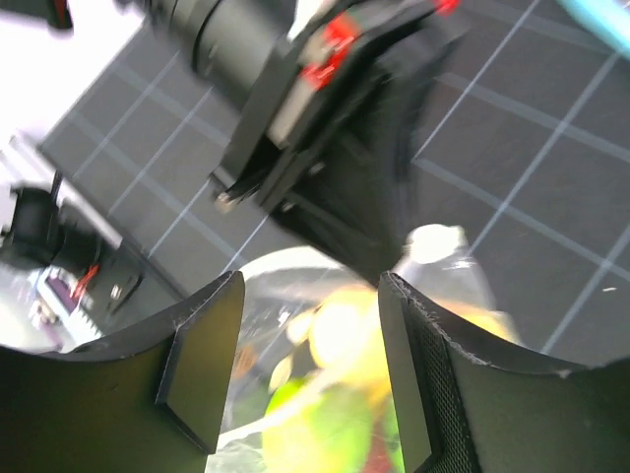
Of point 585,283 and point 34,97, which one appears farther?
point 34,97

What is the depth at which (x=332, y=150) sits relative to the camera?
0.15 meters

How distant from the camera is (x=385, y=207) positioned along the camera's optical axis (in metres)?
0.15

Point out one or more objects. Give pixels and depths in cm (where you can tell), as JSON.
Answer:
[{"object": "zip-top bag", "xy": [448, 276], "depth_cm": 18.0}, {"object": "food", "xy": [330, 345]}]

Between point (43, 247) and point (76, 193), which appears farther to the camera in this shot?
point (76, 193)

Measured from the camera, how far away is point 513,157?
0.41 metres

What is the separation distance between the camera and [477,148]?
0.42 metres

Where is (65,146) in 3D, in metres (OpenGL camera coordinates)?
(-0.405, 0.145, -0.616)

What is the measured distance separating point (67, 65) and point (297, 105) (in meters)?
0.70

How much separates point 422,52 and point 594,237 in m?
0.35

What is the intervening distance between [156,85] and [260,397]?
488 millimetres

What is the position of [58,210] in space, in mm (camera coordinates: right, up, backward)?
(-308, 31, -456)

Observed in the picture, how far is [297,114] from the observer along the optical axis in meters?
0.12

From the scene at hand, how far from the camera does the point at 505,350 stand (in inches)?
3.15

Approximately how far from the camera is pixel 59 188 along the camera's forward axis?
57.2 centimetres

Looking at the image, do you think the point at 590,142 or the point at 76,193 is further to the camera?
the point at 76,193

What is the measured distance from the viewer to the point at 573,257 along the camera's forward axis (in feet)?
1.19

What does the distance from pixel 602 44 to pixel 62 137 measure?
759 millimetres
